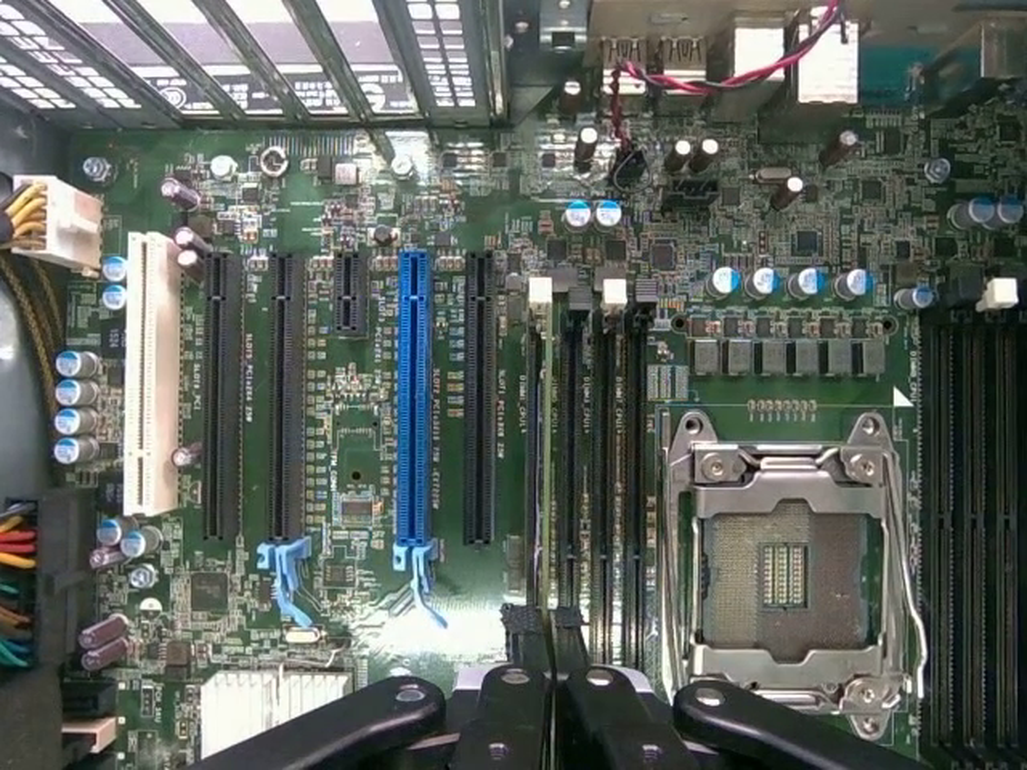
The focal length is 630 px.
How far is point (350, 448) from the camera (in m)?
0.203
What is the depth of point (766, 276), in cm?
19.4
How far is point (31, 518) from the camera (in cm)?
18.1
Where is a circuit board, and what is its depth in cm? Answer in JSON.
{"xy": [726, 360], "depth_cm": 19.8}
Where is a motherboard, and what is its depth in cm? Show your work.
Location: (475, 376)
Opposite edges: (75, 444), (921, 430)
Apparent size = √((921 − 75)² + (444 − 430)²) = 846 px
True size ≈ 26.8 cm
Distance = focal length × true size ÷ apparent size = 630 × 26.8 ÷ 846 = 20.0 cm
